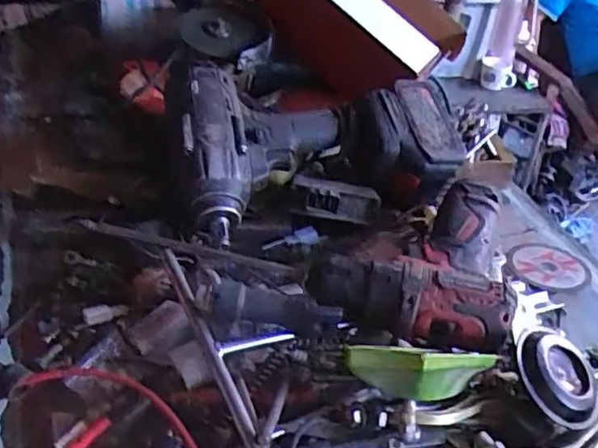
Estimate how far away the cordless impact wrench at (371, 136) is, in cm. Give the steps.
Edge pixels: (172, 162), (448, 105)
Real size across the line of sight ≈ 26.2 cm
Apparent size = √((448 - 172)² + (162 - 105)²) = 282 px
Focal length ≈ 650 px
Depth = focal length · real size / apparent size = 650 · 26.2 / 282 = 60.4 cm
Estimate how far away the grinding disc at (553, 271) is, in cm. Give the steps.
Edge pixels: (505, 255), (591, 280)
Real size across the line of sight ≈ 8.5 cm
Apparent size = √((591 - 505)² + (280 - 255)²) = 90 px
Depth = focal length · real size / apparent size = 650 · 8.5 / 90 = 61.4 cm
